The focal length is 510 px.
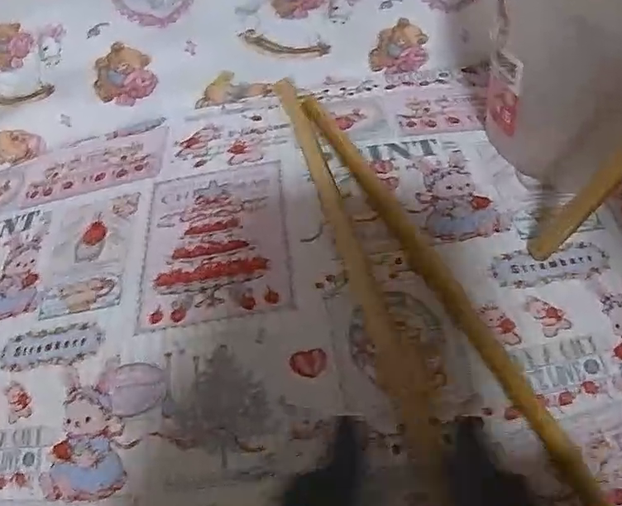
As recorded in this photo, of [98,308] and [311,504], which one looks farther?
[98,308]

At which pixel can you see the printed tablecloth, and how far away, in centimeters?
(31,287), 17.7 centimeters

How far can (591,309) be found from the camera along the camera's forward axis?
0.475 feet

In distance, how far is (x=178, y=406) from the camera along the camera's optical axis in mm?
140

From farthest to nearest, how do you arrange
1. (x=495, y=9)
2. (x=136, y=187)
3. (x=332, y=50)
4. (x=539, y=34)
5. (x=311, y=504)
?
(x=332, y=50) → (x=136, y=187) → (x=495, y=9) → (x=539, y=34) → (x=311, y=504)

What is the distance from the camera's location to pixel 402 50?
0.768 feet

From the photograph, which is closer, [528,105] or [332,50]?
[528,105]

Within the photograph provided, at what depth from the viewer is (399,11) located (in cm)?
21.8

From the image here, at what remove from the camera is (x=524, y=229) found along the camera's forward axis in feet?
0.556

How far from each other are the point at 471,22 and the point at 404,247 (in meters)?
0.135

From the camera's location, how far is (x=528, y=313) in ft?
0.481

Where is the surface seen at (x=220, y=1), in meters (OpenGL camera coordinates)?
(-0.043, 0.109, -0.200)

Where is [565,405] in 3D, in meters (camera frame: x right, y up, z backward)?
(0.071, -0.043, -0.125)

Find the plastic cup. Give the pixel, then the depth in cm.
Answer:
(576, 47), 13.5 cm

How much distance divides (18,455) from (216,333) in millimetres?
78

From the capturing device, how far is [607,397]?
12.5 cm

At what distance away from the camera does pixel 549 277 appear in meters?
0.155

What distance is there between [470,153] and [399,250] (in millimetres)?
61

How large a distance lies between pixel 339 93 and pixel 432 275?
115mm
